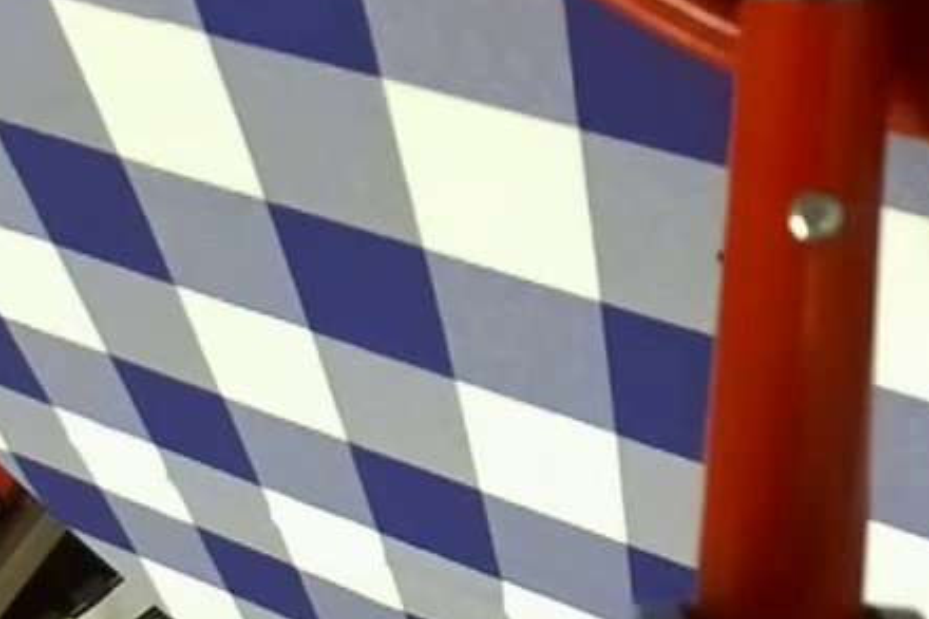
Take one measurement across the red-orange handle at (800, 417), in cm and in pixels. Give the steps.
Physical span ~ 1.6 cm
Edge pixels: (710, 413), (868, 421)
Span in the image = sqrt((868 - 710)**2 + (421 - 413)**2) = 158 px
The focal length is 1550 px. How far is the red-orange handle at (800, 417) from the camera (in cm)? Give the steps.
Distance = focal length * physical span / span in the image = 1550 * 1.6 / 158 = 15.7 cm
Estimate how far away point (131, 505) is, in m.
0.53
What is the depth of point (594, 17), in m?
0.25
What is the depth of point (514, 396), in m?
0.35
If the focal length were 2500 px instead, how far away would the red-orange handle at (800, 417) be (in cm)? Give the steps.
Distance = focal length * physical span / span in the image = 2500 * 1.6 / 158 = 25.3 cm
